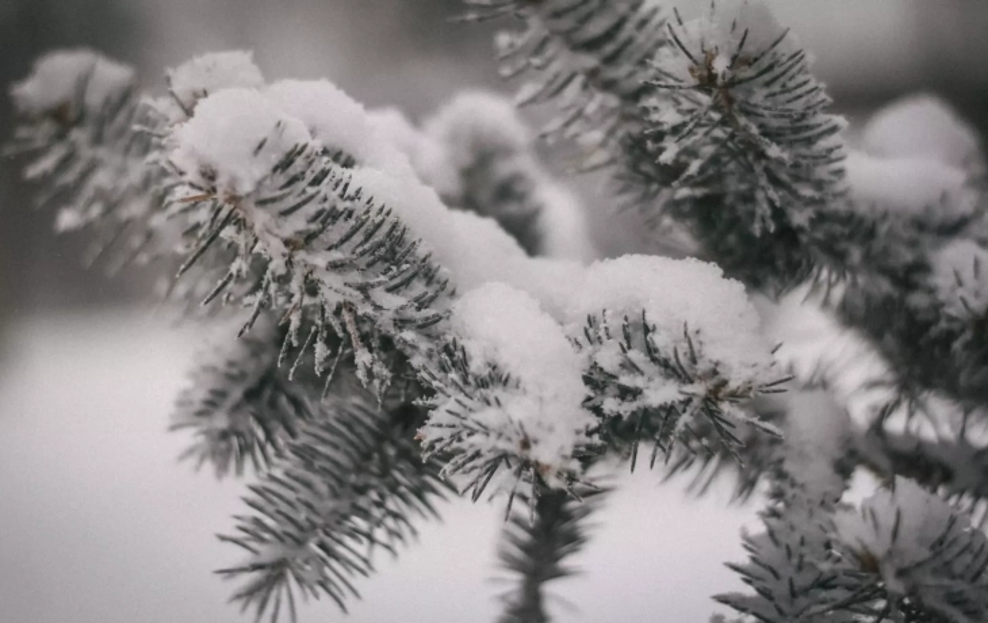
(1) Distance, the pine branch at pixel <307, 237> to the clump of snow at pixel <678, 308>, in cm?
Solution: 10.8
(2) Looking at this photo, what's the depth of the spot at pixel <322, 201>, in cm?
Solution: 25.9
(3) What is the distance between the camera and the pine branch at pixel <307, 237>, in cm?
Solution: 25.7
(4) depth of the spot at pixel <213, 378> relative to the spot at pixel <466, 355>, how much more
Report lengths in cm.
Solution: 10.2
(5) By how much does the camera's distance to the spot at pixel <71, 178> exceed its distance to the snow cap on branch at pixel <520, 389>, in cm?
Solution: 13.8
